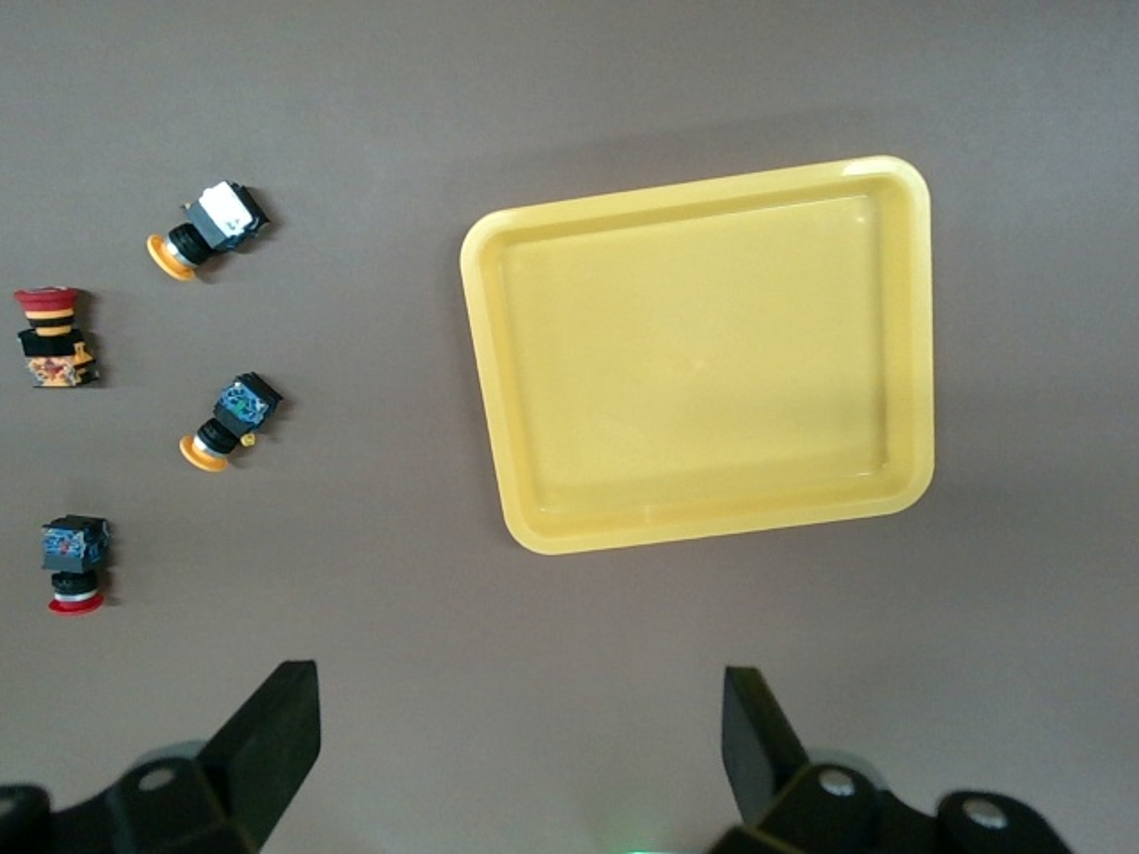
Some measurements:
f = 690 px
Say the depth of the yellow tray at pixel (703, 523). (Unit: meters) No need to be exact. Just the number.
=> 0.55
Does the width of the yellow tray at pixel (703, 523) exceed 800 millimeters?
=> nope
